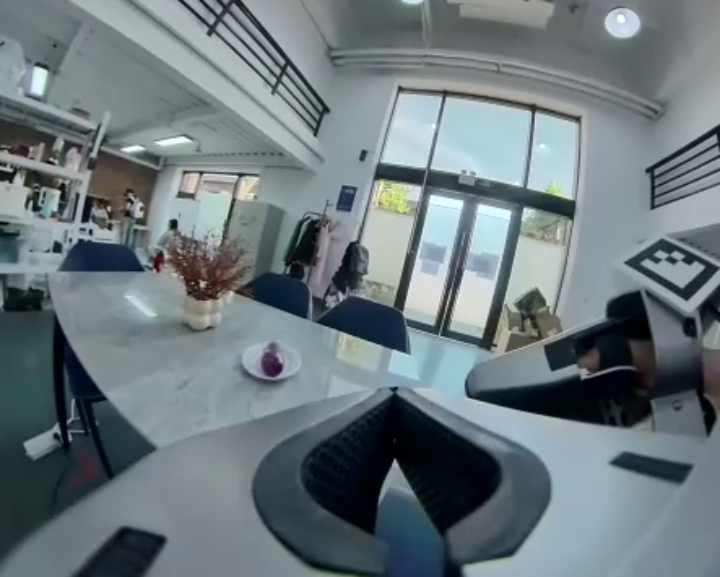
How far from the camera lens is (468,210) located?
370.4 centimetres

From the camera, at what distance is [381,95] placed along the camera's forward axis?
385.5 centimetres

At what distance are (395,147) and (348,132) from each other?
0.933 m

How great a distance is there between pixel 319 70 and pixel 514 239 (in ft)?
15.327

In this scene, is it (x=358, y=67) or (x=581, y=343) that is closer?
(x=581, y=343)

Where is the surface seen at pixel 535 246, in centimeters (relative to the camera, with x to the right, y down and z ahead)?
(284.0, -66.2, 336.1)

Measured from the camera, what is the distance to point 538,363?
0.123 metres

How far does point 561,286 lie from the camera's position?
318.5 centimetres

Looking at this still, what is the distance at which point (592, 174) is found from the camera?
8.997 ft

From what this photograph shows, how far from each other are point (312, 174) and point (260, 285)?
379.9cm

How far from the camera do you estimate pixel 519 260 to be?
345.8cm

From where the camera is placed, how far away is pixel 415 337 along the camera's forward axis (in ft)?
11.997

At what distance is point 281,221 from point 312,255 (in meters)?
1.357

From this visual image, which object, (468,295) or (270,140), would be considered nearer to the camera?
(270,140)

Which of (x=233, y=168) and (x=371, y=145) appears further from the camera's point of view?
(x=233, y=168)

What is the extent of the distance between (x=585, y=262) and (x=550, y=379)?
438.2 centimetres

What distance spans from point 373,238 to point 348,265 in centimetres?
94.3

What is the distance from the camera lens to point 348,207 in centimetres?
408.0

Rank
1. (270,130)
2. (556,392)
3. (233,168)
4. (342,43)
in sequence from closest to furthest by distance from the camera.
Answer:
(556,392) < (270,130) < (342,43) < (233,168)

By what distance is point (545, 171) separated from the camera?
321.6 cm

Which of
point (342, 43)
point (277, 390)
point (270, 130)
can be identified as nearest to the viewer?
point (277, 390)

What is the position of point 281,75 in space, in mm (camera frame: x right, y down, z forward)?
(-1289, -3217, 2959)

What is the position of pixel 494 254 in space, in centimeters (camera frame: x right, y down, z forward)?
(218.2, -54.0, 359.6)
